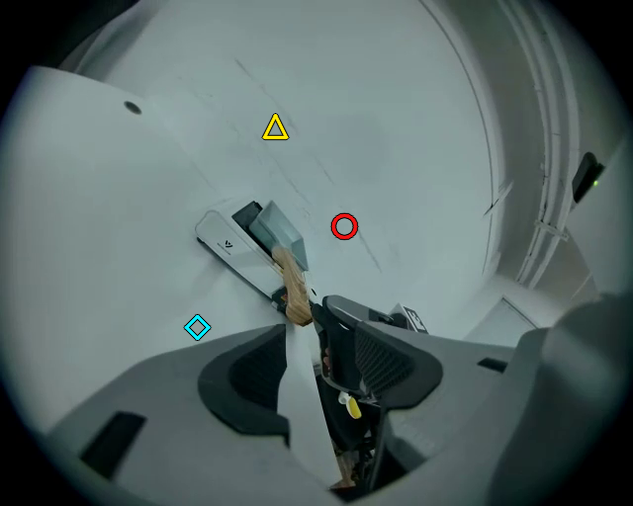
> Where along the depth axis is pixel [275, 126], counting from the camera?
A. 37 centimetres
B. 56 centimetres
A
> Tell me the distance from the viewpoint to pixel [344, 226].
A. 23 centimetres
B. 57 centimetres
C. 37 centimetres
B
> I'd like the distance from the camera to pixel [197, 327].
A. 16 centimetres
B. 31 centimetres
A
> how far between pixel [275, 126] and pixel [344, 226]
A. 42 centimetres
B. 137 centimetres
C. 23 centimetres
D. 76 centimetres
A
